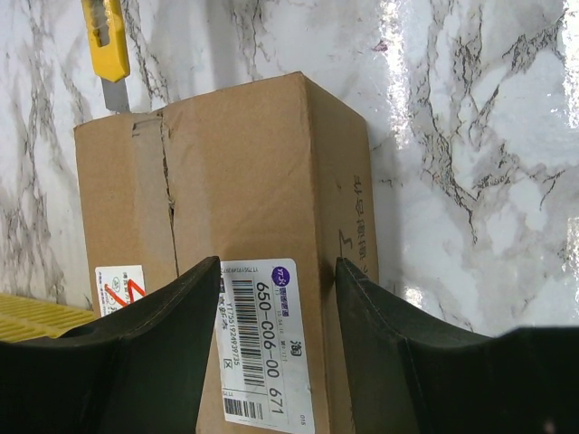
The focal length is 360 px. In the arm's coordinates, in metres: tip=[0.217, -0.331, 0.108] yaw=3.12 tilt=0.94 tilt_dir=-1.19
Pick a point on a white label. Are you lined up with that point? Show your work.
White label: pixel (258, 323)
Going straight down, the gripper lands at: (276, 265)
Error right in the picture ≈ -0.007 m
Error up in the picture ≈ -0.024 m
Picture right, in the arm's axes = (cos(yaw), sin(yaw)) = (cos(3.12), sin(3.12)) = (-1.000, 0.022)
Picture up, in the arm's axes = (-sin(yaw), cos(yaw)) = (-0.022, -1.000)
Move = error right × picture right + error up × picture up = -0.007 × (-1.000, 0.022) + (-0.024) × (-0.022, -1.000) = (0.008, 0.024) m
New position = tip + move = (0.217, -0.331) + (0.008, 0.024) = (0.225, -0.307) m
Distance to move = √(0.008² + 0.024²) = 0.025 m
Lined up (within 0.02 m)? 0.025 ≥ 0.02, so no
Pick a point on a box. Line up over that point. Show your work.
Box: pixel (251, 171)
Going straight down, the gripper lands at: (276, 265)
Error right in the picture ≈ -0.008 m
Error up in the picture ≈ 0.040 m
Picture right, in the arm's axes = (cos(yaw), sin(yaw)) = (cos(3.12), sin(3.12)) = (-1.000, 0.022)
Picture up, in the arm's axes = (-sin(yaw), cos(yaw)) = (-0.022, -1.000)
Move = error right × picture right + error up × picture up = -0.008 × (-1.000, 0.022) + 0.040 × (-0.022, -1.000) = (0.007, -0.040) m
New position = tip + move = (0.217, -0.331) + (0.007, -0.040) = (0.224, -0.371) m
Distance to move = √(0.007² + (-0.040)²) = 0.041 m
Lined up before the move (within 0.02 m)? 0.041 ≥ 0.02, so no
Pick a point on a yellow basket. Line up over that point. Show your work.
Yellow basket: pixel (27, 318)
Going straight down, the gripper lands at: (276, 265)
Error right in the picture ≈ -0.293 m
Error up in the picture ≈ -0.077 m
Picture right, in the arm's axes = (cos(yaw), sin(yaw)) = (cos(3.12), sin(3.12)) = (-1.000, 0.022)
Picture up, in the arm's axes = (-sin(yaw), cos(yaw)) = (-0.022, -1.000)
Move = error right × picture right + error up × picture up = -0.293 × (-1.000, 0.022) + (-0.077) × (-0.022, -1.000) = (0.295, 0.071) m
New position = tip + move = (0.217, -0.331) + (0.295, 0.071) = (0.512, -0.260) m
Distance to move = √(0.295² + 0.071²) = 0.303 m
Lined up before the move (within 0.02 m)? 0.303 ≥ 0.02, so no
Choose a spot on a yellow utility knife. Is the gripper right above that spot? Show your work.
Yellow utility knife: pixel (103, 15)
Going straight down, the gripper lands at: (276, 265)
Error right in the picture ≈ -0.097 m
Error up in the picture ≈ 0.124 m
Picture right, in the arm's axes = (cos(yaw), sin(yaw)) = (cos(3.12), sin(3.12)) = (-1.000, 0.022)
Picture up, in the arm's axes = (-sin(yaw), cos(yaw)) = (-0.022, -1.000)
Move = error right × picture right + error up × picture up = -0.097 × (-1.000, 0.022) + 0.124 × (-0.022, -1.000) = (0.094, -0.126) m
New position = tip + move = (0.217, -0.331) + (0.094, -0.126) = (0.311, -0.457) m
Distance to move = √(0.094² + (-0.126)²) = 0.157 m
Lined up (within 0.02 m)? 0.157 ≥ 0.02, so no
